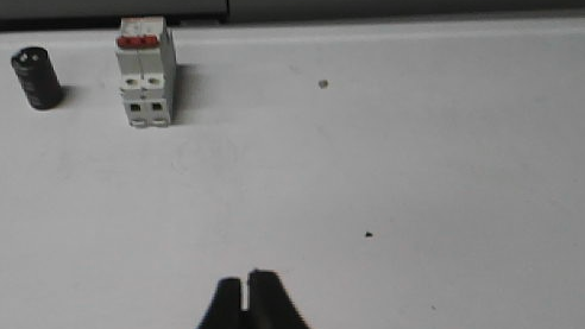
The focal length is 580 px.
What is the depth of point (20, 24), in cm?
57.8
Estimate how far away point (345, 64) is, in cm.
53.0
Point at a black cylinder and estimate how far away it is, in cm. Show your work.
Pixel: (31, 64)
Opposite edges: (25, 47), (49, 108)
Apparent size = √((49 - 25)² + (108 - 47)²) = 66 px
Real size ≈ 5.3 cm
Depth = focal length × real size / apparent size = 580 × 5.3 / 66 = 46.6 cm
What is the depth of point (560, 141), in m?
0.458
